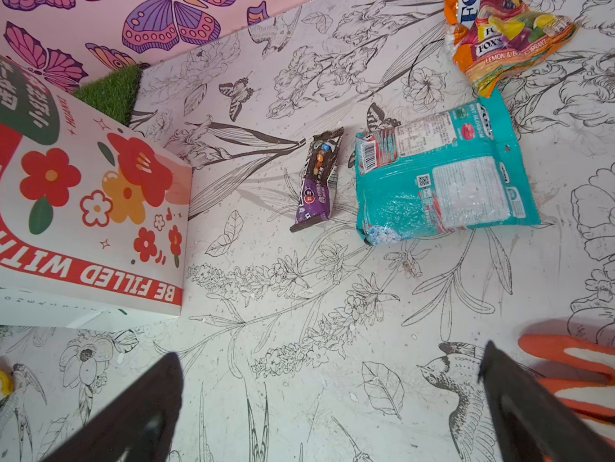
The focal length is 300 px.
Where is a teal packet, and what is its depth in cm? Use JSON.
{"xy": [439, 180], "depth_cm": 29.7}
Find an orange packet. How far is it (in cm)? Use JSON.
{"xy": [501, 21], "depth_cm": 32.2}
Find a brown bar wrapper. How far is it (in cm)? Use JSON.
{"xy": [318, 180], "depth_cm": 35.5}
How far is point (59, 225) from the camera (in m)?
0.264
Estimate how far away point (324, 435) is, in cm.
27.7
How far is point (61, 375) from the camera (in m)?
0.413
